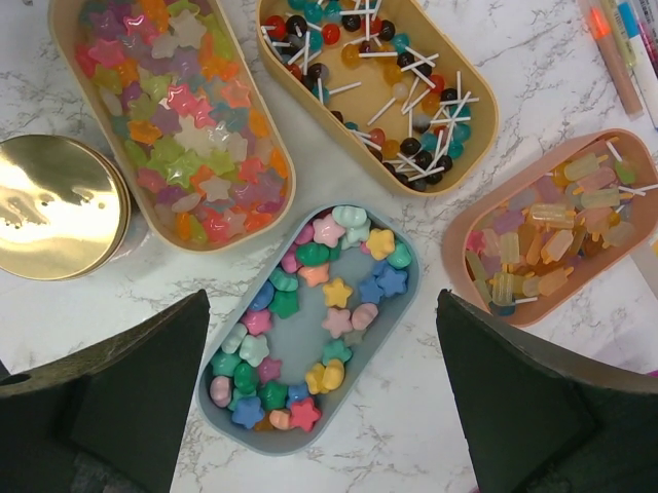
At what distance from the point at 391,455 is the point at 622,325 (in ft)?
0.855

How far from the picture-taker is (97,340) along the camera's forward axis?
29.9 centimetres

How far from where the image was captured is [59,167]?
223 mm

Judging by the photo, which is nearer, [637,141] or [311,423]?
[311,423]

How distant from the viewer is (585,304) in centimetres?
38.1

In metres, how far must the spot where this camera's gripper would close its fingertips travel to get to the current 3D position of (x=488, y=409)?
0.067

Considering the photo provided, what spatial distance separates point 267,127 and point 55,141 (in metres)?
0.130

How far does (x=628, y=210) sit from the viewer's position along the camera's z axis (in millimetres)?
344

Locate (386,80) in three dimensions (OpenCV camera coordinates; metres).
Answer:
(0.046, -0.132, 0.316)

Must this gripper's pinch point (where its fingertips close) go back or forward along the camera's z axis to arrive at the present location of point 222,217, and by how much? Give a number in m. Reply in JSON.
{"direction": "forward", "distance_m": 0.141}

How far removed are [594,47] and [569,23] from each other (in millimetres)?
34

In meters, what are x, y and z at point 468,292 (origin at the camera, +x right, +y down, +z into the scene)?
(0.114, 0.036, 0.325)

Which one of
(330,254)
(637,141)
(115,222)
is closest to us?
(115,222)

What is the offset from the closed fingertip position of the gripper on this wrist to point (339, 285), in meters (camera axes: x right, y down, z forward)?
(0.011, 0.008, 0.161)

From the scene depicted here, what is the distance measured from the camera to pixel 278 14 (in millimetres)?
291

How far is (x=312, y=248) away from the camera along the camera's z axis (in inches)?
11.50

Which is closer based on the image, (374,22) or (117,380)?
(117,380)

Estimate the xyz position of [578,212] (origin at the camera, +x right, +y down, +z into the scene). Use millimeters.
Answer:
(217, -31, 345)

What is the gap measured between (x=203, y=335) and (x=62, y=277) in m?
0.138

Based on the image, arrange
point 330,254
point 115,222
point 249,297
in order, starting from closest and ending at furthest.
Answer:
1. point 115,222
2. point 249,297
3. point 330,254

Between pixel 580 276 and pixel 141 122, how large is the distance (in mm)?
365

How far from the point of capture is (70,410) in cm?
6.9

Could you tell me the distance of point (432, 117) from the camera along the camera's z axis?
0.322 metres

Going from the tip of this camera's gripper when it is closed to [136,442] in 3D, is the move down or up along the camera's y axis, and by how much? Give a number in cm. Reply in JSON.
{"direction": "down", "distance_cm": 2.5}

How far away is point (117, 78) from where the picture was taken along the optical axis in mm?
272

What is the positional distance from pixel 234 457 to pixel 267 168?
23.5 cm

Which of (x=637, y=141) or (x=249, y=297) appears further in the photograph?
(x=637, y=141)
